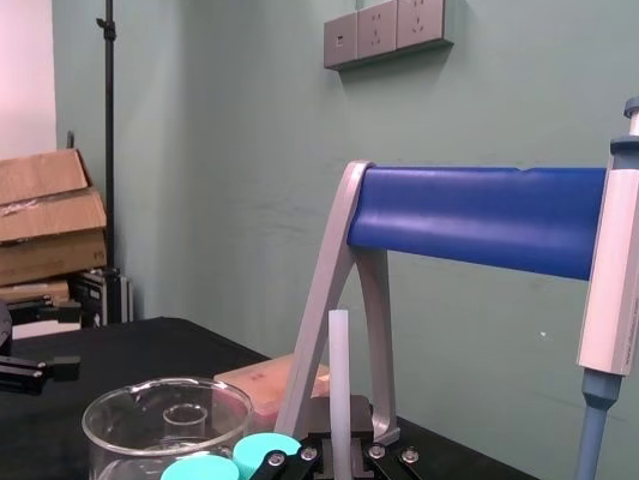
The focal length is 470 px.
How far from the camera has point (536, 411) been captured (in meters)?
0.690

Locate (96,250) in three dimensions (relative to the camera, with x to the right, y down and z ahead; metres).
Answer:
(-0.840, 0.038, 1.752)

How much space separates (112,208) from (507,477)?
1.068 meters

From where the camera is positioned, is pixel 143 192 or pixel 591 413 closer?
pixel 591 413

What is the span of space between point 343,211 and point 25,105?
2393 millimetres

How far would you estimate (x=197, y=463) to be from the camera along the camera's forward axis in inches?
8.24

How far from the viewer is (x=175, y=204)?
1.441m

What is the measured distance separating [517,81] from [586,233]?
48.9 cm

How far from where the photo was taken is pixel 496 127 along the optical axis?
0.710 metres

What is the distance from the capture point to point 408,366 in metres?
0.850

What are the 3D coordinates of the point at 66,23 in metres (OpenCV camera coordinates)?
(-1.146, -0.981, 2.100)

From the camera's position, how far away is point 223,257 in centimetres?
127.0

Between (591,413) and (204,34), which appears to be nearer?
(591,413)

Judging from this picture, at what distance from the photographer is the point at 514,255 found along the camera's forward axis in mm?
297

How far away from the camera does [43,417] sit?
48.4cm

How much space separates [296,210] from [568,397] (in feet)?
2.037

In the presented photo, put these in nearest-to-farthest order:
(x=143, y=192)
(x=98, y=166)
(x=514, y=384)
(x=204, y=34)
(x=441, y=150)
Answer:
(x=514, y=384), (x=441, y=150), (x=204, y=34), (x=143, y=192), (x=98, y=166)

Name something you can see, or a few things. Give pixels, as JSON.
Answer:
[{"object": "rod", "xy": [339, 367]}]
